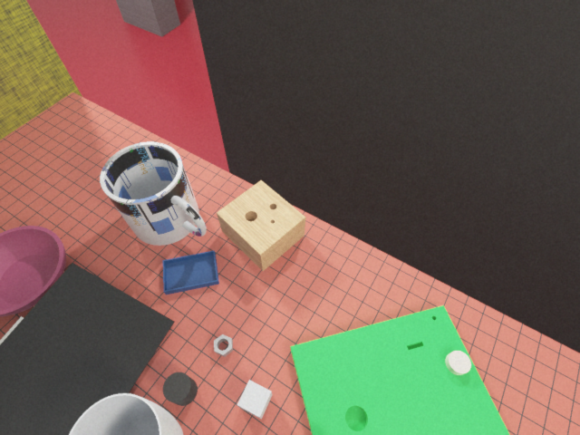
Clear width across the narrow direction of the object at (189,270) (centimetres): 4 cm
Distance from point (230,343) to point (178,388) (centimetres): 7 cm
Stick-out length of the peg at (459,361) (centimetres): 1 cm
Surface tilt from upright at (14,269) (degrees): 89°
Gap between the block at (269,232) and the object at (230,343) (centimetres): 9 cm
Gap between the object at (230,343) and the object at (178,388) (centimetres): 3 cm
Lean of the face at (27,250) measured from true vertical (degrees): 48°
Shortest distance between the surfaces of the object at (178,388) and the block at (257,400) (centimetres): 5 cm
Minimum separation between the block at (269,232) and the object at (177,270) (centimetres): 3 cm
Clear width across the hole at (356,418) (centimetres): 2 cm
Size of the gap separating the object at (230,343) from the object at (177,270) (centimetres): 6 cm
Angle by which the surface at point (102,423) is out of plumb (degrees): 3°
